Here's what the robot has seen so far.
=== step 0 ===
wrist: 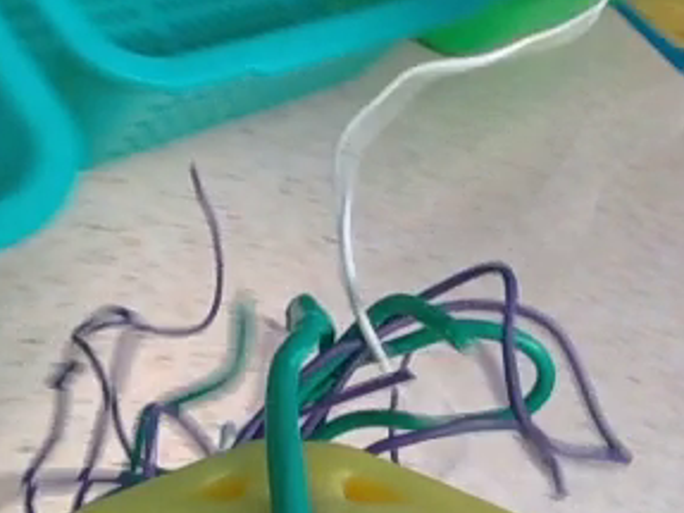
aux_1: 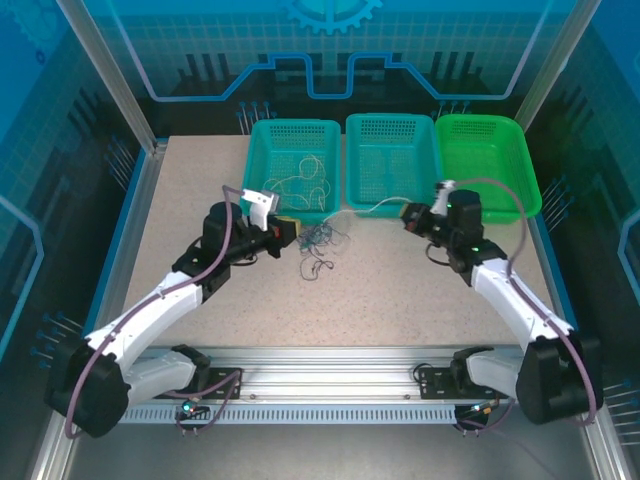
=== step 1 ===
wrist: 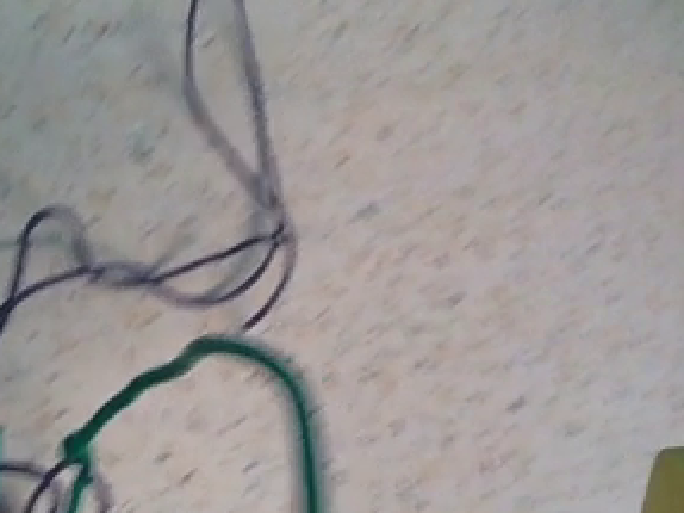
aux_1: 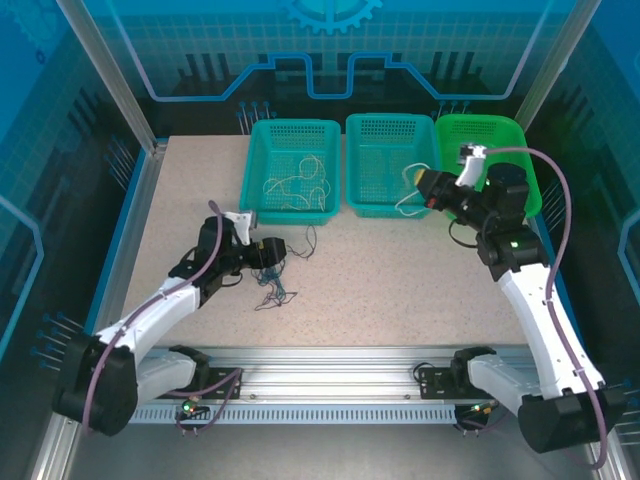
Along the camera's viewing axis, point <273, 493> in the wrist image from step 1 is 24 centimeters out.
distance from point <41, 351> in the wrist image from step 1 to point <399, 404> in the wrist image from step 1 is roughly 10 centimeters
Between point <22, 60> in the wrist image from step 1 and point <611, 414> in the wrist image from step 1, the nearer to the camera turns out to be point <22, 60> in the wrist image from step 1.
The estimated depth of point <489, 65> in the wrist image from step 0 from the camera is 58 centimeters.
